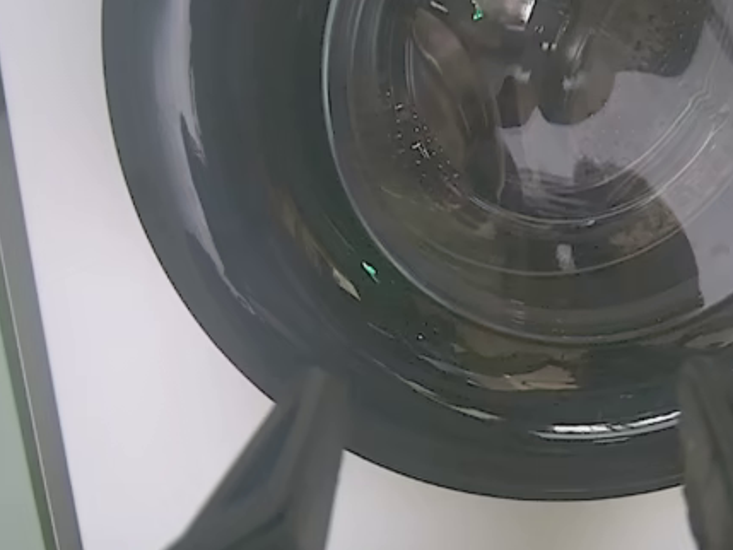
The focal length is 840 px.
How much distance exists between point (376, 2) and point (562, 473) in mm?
296

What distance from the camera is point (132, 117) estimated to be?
0.41 metres

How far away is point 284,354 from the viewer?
0.47 meters

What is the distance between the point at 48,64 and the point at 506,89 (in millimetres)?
222

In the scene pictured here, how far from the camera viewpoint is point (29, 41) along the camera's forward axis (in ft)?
1.39

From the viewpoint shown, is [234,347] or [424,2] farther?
[234,347]

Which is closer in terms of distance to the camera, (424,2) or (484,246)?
(424,2)

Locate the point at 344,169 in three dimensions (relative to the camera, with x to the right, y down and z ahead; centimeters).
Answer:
(-1.1, -5.6, 45.5)

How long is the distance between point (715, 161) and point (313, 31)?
0.775 ft

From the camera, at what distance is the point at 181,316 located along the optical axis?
1.622 feet

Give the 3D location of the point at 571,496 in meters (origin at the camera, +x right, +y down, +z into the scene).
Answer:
(0.126, 0.139, 0.512)

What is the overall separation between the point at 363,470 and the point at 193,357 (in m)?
0.13

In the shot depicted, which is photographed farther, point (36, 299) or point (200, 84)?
point (36, 299)

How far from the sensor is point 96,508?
56.1 centimetres

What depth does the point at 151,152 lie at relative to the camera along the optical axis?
1.382 feet

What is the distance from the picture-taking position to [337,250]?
467mm

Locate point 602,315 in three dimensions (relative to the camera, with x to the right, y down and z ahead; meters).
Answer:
(0.142, 0.024, 0.500)

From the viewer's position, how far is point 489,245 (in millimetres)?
489

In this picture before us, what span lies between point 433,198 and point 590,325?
12.6 cm

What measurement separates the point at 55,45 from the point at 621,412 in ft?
1.19

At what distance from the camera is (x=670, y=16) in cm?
42.7
